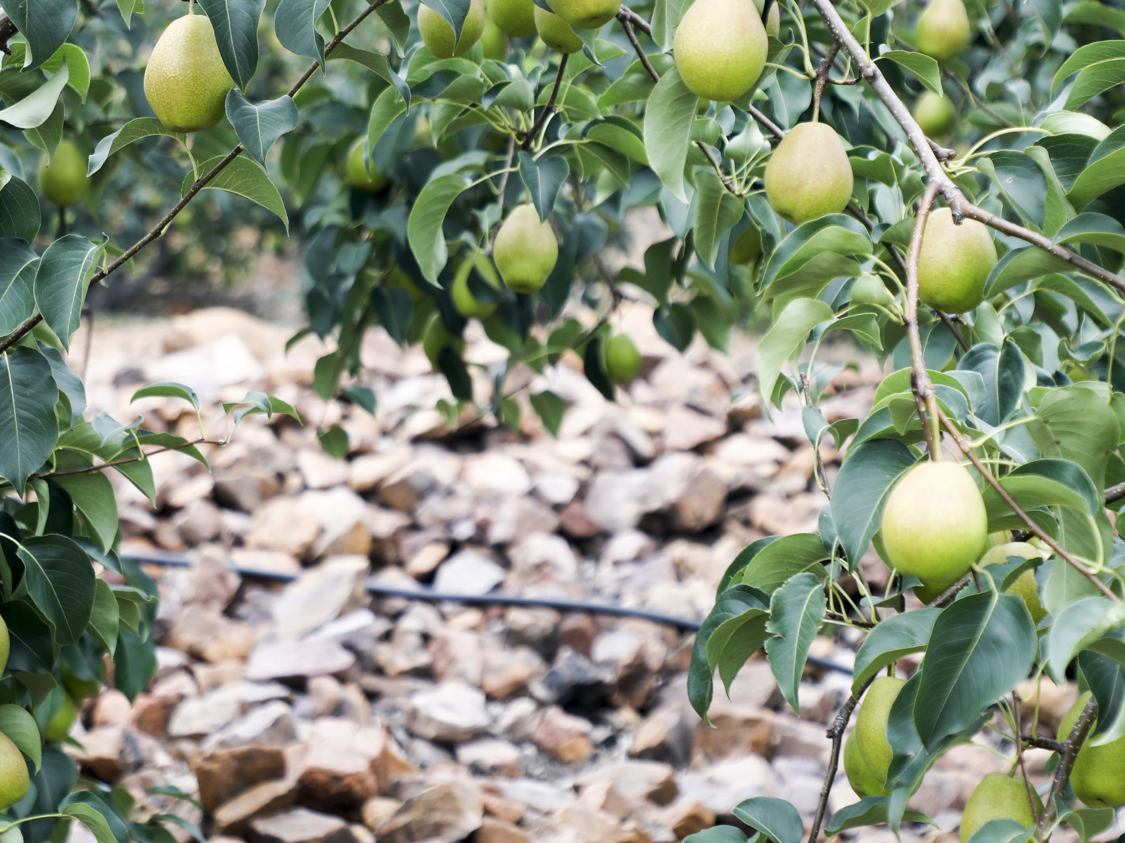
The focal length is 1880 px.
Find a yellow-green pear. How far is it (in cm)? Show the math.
Pixel: (935, 526)
Edge pixels: (927, 599), (941, 463)
Span in pixels = sqrt((941 - 927)^2 + (599 - 463)^2) = 137 px
Real span: about 7.7 cm
Depth = focal length * real span / span in pixels = 1880 * 7.7 / 137 = 105.7 cm
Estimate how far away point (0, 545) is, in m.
1.545
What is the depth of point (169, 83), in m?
1.351
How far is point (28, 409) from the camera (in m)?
1.408
